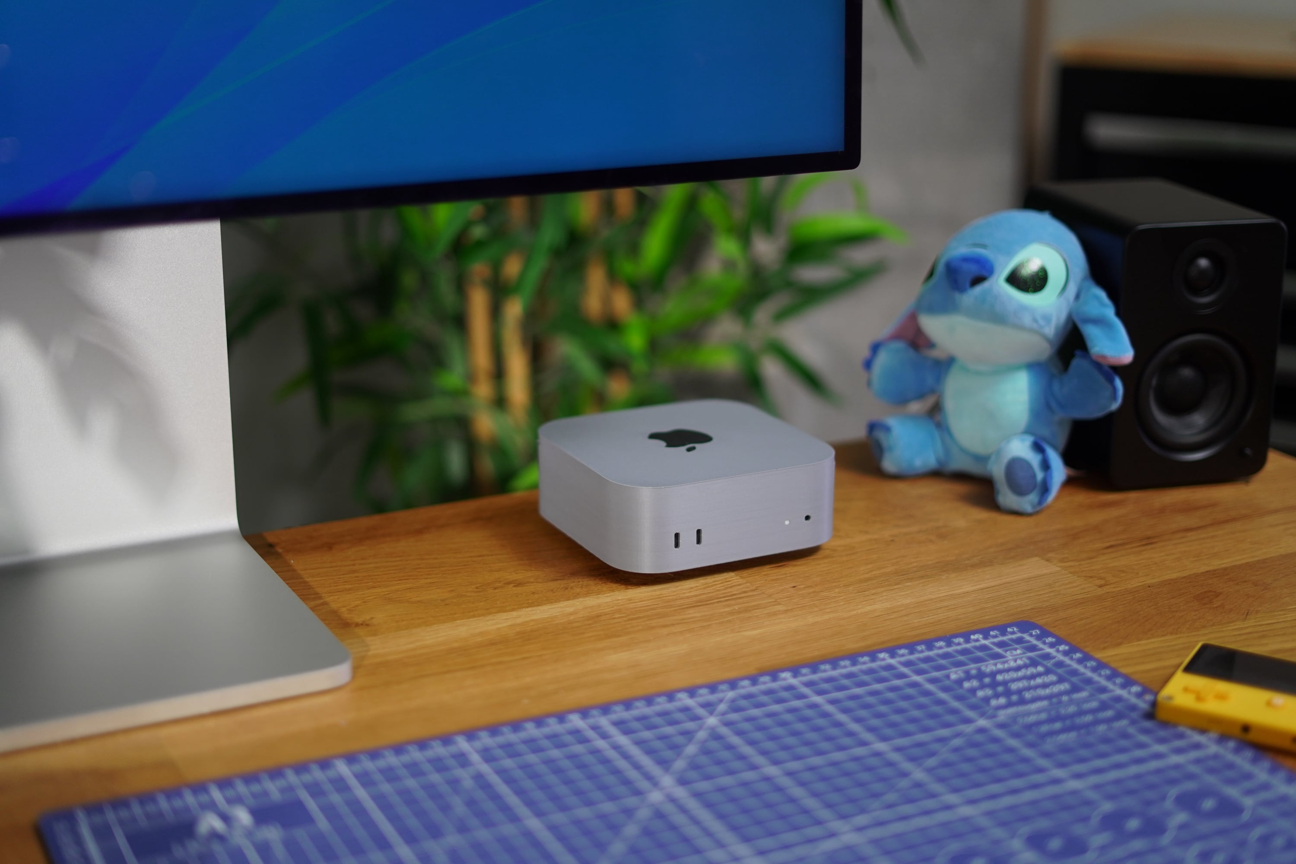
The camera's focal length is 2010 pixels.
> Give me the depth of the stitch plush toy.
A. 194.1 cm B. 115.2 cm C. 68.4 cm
B
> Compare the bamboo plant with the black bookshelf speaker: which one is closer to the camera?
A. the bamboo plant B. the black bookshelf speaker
B
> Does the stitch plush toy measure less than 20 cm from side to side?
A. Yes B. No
A
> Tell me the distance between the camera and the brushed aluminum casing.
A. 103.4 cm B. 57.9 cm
A
